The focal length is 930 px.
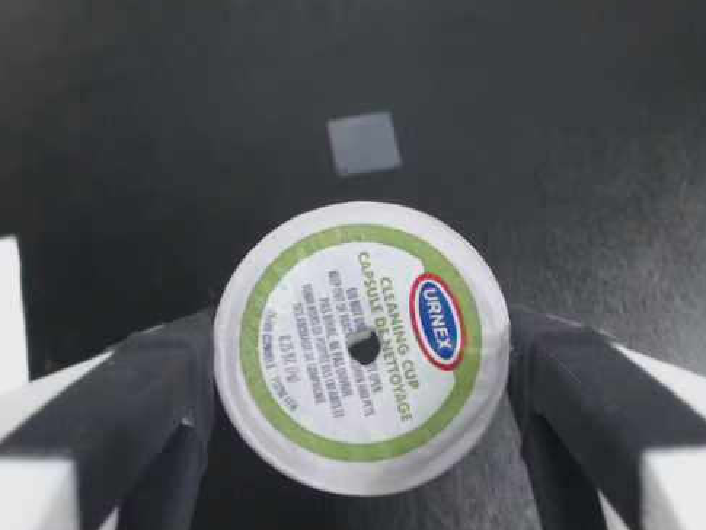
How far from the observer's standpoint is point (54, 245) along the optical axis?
0.830 feet

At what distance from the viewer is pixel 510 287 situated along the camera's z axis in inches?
9.77

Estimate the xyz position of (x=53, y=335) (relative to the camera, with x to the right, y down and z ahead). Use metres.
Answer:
(-0.079, 0.019, 0.245)

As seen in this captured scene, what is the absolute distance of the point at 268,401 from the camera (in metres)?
0.12

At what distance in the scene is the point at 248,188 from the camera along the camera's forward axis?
258mm

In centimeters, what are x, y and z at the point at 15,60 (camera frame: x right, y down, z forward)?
(-9.7, -5.9, 27.1)

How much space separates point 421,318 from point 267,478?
123 mm

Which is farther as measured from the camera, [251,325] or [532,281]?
[532,281]

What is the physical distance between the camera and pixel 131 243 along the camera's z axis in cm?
25.3

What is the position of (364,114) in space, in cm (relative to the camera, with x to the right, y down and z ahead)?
(0.3, -4.3, 26.4)

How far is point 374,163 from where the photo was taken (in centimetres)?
25.9

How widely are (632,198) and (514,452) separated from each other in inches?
3.08

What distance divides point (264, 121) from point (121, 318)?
6.8 centimetres

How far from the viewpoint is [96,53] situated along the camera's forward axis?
0.890 feet

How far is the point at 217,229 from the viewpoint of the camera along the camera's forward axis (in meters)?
0.25

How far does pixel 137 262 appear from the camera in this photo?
25.1 centimetres

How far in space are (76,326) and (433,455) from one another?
152mm

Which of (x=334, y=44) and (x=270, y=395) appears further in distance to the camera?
(x=334, y=44)

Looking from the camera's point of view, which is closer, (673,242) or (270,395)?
(270,395)

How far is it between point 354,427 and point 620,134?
0.17 meters
